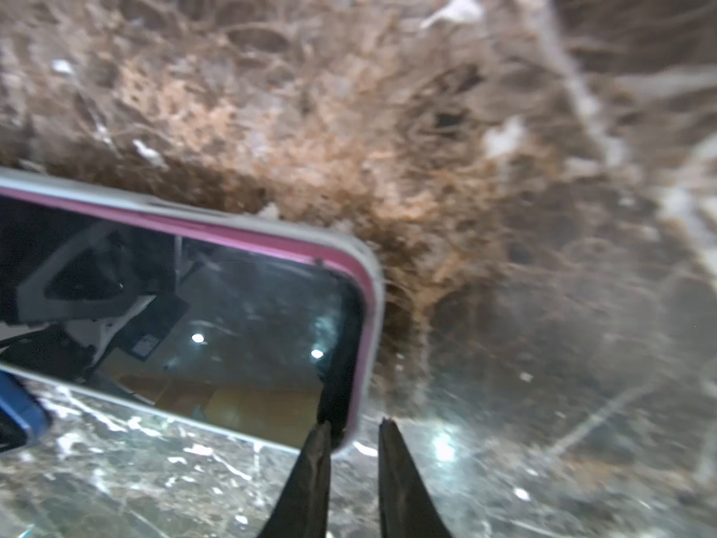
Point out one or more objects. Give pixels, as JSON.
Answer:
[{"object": "phone case", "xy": [377, 298]}]

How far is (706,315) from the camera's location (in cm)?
7.6

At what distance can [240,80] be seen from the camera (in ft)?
0.24

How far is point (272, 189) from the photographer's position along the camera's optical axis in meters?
0.08

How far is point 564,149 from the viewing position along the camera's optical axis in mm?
67

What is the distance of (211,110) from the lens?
0.07m

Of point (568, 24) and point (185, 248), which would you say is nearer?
point (568, 24)

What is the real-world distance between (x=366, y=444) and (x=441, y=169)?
9.3cm

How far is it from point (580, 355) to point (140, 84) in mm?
136

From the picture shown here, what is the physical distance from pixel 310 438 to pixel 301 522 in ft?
0.08

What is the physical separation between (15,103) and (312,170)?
87 millimetres

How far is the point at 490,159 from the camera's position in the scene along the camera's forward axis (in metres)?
0.07

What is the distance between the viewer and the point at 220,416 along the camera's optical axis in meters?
0.10

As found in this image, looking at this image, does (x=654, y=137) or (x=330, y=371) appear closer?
(x=654, y=137)

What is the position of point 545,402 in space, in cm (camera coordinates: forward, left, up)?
(9.2, -5.7, -3.8)

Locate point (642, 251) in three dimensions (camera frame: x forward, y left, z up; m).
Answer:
(0.072, -0.068, 0.004)

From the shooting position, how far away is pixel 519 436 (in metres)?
0.10
